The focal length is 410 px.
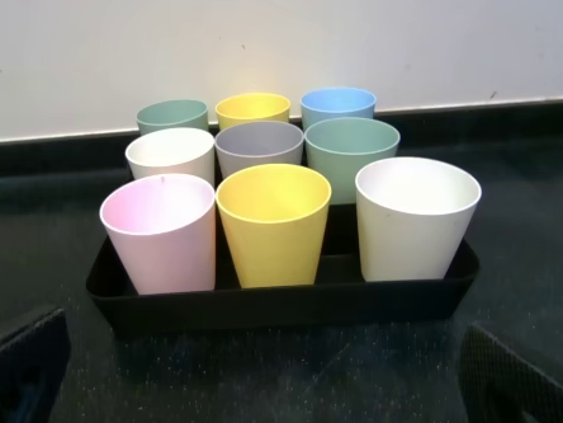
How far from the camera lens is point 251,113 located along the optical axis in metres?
0.479

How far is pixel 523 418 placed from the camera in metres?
0.072

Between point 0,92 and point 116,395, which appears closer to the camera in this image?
point 116,395

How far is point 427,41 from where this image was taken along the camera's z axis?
19.11 inches

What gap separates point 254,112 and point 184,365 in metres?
0.303

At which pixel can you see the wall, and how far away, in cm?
[227, 47], 46.6 cm

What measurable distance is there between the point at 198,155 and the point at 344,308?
16.6 cm

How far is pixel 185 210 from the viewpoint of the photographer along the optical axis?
30.9 cm

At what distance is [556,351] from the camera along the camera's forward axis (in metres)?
0.285

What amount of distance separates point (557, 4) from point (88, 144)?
55.8cm

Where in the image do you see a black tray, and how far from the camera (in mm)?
[277, 306], 282 mm

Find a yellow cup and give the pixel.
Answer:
(273, 221)

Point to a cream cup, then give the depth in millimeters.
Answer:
[416,215], 265 millimeters

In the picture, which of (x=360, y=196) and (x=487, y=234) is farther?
(x=487, y=234)

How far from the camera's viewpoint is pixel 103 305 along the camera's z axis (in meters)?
0.268

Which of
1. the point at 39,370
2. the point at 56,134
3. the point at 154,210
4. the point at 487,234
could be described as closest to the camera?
the point at 39,370

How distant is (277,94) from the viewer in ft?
1.623

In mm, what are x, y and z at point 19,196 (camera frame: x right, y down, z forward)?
(-305, -18, 450)

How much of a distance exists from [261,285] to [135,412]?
0.113 m

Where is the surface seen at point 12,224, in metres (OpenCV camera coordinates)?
(-0.282, 0.013, 0.403)

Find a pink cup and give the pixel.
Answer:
(159, 231)

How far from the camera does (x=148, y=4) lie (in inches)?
17.17
